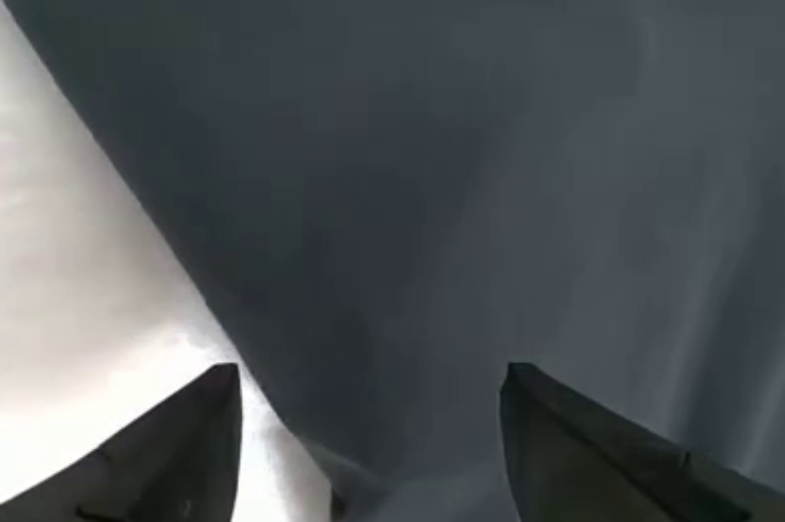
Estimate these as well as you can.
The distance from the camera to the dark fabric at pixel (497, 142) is 6.1 inches.
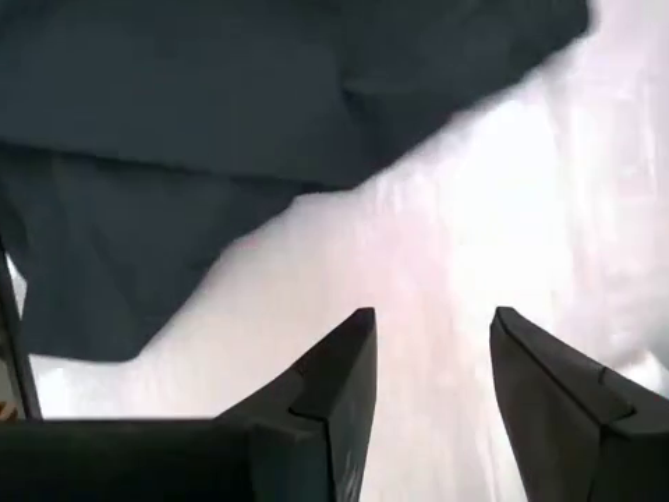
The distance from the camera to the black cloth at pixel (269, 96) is 12.3 inches.
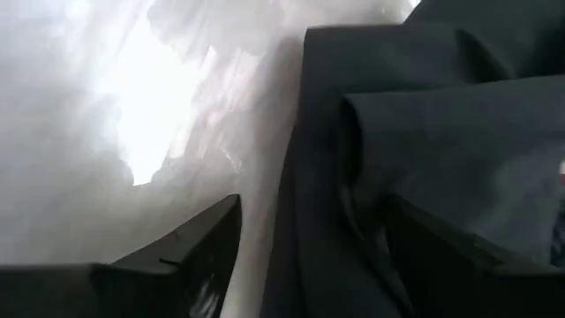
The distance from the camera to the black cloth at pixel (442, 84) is 5.3 inches.
